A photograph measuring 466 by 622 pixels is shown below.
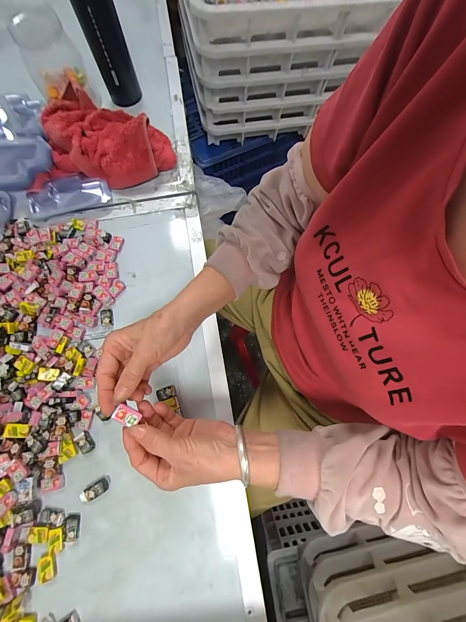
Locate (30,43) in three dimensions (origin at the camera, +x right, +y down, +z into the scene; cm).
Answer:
(-34.6, -45.6, 45.4)

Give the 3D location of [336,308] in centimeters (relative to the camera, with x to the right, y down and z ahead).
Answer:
(9.9, -0.2, 25.5)

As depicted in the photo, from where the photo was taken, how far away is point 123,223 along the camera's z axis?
0.472 meters

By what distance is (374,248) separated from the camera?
0.689 feet

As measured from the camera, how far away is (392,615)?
303 millimetres

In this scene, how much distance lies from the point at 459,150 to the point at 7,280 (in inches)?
21.42

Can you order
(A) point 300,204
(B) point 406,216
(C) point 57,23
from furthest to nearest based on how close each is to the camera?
(C) point 57,23 → (A) point 300,204 → (B) point 406,216

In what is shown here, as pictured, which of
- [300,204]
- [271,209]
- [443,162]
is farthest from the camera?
[271,209]

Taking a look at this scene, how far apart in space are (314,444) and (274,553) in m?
0.422

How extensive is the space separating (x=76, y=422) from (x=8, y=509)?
0.390 feet

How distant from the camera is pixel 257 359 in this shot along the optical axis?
1025 mm

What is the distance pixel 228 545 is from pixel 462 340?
0.367 metres

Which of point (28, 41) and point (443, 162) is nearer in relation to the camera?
point (443, 162)

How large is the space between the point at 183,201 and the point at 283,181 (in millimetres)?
237

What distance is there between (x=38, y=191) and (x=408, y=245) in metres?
0.564

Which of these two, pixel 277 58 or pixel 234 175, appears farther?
pixel 234 175

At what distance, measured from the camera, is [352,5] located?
542 millimetres

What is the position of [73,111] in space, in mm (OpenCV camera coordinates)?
(-285, -356, 476)

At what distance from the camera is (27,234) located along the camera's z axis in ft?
1.441

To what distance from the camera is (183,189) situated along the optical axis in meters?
0.486

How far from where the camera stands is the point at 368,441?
271mm

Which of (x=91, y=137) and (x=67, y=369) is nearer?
(x=67, y=369)

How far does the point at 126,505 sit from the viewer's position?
35.3 centimetres
